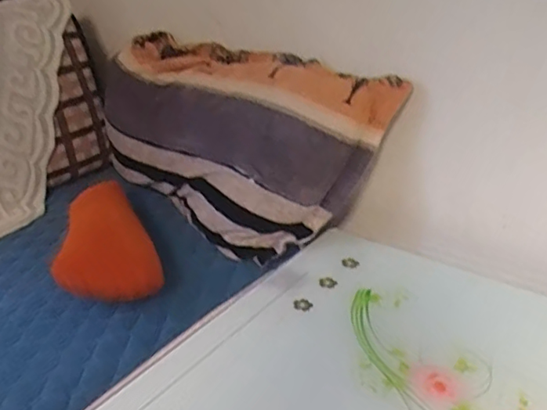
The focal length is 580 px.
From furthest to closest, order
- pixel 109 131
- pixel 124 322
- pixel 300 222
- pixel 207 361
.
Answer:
pixel 109 131
pixel 300 222
pixel 124 322
pixel 207 361

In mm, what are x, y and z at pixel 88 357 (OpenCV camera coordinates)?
(-234, 193, 729)

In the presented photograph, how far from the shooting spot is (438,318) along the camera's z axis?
2.421ft

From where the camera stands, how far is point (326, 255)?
2.894ft

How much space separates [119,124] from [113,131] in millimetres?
32

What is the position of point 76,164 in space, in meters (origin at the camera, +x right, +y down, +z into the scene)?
(-0.385, -0.079, 1.130)

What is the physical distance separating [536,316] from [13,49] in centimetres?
93.5

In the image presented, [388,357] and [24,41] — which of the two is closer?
[388,357]

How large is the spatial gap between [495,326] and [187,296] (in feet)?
1.354

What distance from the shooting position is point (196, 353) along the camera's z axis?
0.698 metres

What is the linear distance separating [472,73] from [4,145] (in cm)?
79.2

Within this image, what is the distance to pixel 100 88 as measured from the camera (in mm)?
1136

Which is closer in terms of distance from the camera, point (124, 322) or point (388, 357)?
point (388, 357)

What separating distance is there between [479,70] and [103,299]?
2.056 ft

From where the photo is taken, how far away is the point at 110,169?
3.939ft

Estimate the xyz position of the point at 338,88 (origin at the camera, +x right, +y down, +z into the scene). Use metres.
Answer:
(0.095, -0.171, 0.842)

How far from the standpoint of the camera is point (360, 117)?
0.841m

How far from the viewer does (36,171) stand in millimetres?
1058

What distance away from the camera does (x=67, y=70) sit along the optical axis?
3.554ft

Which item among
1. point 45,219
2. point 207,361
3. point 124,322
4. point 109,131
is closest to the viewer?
point 207,361

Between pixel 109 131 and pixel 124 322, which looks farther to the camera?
pixel 109 131

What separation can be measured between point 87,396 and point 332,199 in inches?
17.17

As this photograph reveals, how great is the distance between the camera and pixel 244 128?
2.834 feet
